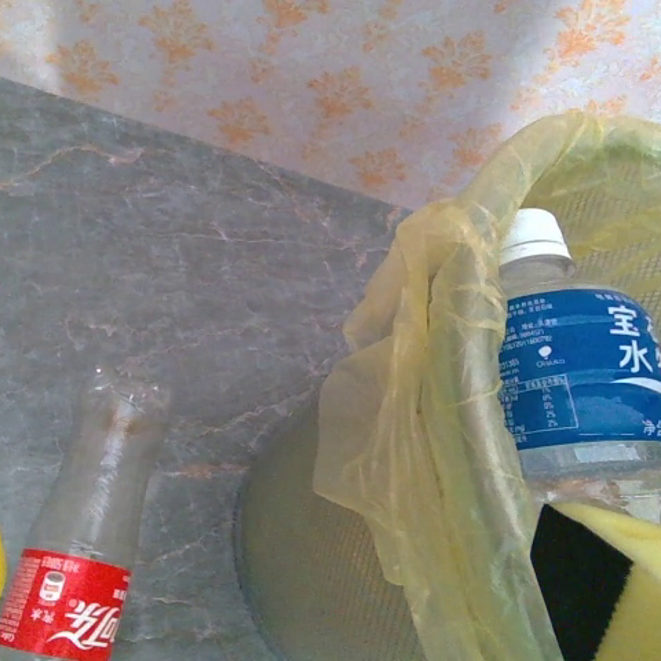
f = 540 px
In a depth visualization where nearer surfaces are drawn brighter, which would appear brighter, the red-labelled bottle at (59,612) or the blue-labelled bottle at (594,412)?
the blue-labelled bottle
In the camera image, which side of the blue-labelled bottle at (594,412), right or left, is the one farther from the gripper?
right
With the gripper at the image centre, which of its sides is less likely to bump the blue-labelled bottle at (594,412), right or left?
left
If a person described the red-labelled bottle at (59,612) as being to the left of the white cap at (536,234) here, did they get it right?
yes
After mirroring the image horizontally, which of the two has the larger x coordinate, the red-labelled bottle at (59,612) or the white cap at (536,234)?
the red-labelled bottle
